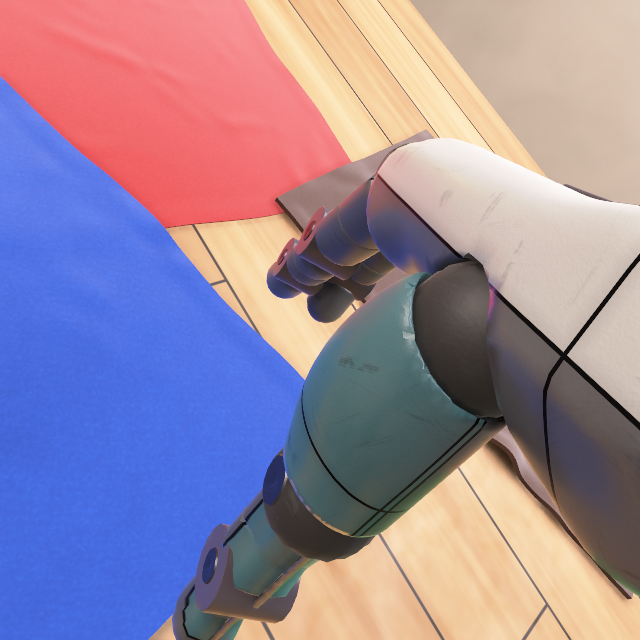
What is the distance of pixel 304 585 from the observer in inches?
12.89

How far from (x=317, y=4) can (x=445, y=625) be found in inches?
28.00

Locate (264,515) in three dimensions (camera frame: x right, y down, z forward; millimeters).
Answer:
(-14, 49, 136)

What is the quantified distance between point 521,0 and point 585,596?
6.776ft

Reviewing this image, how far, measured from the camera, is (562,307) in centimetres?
8.0

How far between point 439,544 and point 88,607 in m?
0.237

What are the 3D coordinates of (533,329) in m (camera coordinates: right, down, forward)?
(0.032, 0.001, 0.082)

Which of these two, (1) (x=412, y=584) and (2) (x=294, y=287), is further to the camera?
(1) (x=412, y=584)

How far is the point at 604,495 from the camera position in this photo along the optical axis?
7.2cm

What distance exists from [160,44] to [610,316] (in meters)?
0.538

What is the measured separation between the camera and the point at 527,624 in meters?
0.394

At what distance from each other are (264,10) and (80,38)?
0.254 metres

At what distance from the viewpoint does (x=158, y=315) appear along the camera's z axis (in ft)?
1.188

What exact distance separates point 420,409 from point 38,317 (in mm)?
292

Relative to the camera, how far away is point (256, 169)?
488mm

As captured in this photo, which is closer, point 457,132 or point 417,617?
point 417,617

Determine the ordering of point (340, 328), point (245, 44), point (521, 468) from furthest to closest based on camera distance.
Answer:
1. point (245, 44)
2. point (521, 468)
3. point (340, 328)

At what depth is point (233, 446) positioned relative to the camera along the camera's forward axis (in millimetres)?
344

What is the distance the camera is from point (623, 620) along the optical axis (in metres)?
0.443

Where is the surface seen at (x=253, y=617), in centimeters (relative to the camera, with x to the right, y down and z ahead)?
(-1.8, 8.2, 14.9)

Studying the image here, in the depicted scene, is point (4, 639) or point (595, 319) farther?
point (4, 639)

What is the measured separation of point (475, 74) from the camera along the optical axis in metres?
2.105

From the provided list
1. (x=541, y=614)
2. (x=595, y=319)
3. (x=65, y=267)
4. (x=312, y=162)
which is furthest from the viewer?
(x=312, y=162)
